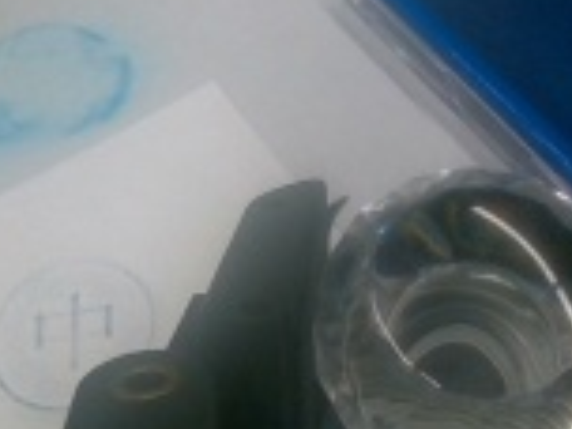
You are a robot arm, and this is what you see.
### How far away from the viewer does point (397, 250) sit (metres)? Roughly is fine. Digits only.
0.09

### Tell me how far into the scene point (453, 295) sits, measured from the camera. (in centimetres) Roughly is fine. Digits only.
9

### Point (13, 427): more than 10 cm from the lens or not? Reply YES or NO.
YES

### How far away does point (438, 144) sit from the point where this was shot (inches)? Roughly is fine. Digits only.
9

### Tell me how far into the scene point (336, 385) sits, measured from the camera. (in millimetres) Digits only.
83

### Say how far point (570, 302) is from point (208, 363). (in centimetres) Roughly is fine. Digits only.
4

